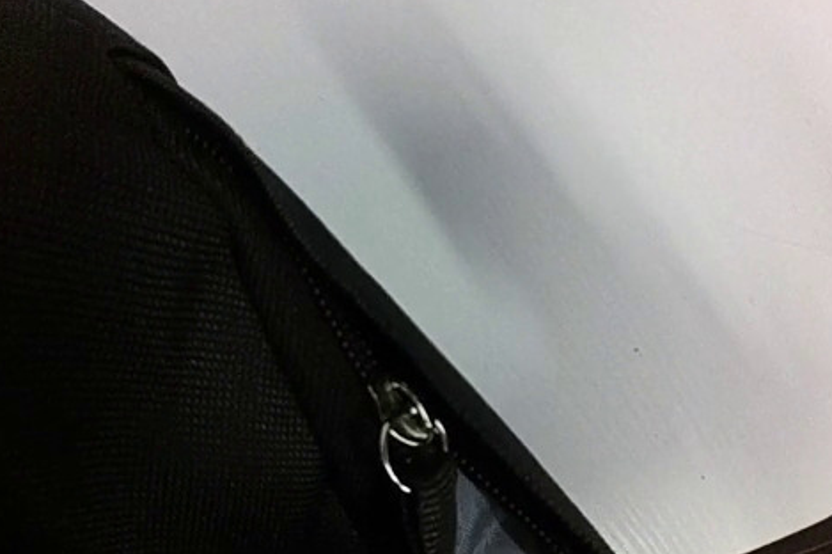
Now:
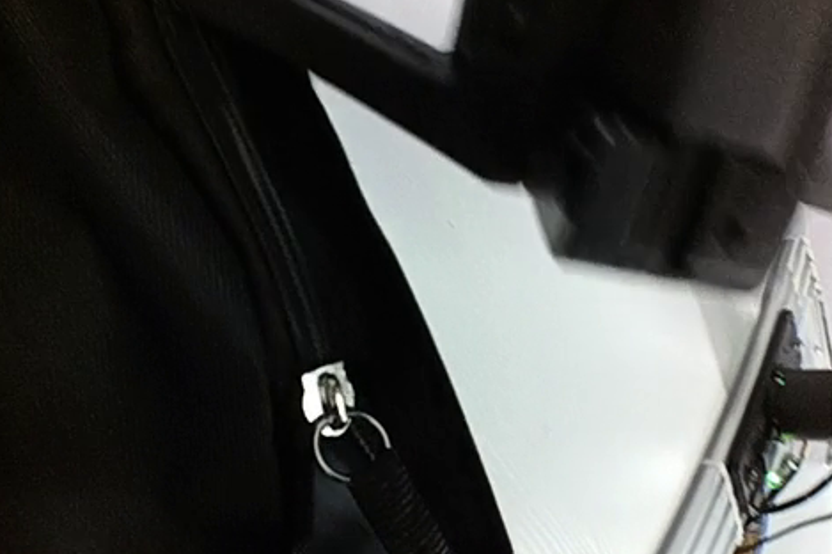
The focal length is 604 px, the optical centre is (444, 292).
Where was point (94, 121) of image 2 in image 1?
[291, 498]
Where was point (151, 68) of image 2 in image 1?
[352, 437]
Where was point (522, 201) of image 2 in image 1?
[781, 424]
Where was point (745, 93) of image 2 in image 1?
moved
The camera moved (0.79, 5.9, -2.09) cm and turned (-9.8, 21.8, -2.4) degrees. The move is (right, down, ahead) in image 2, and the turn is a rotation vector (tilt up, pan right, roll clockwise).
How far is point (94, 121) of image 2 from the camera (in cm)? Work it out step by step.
Match in image 1: (291, 498)
Lens distortion: too large to triangulate
Depth ≈ 11.8 cm
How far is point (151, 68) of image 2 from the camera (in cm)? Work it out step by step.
Match in image 1: (352, 437)
Lens distortion: too large to triangulate
Depth ≈ 12.1 cm
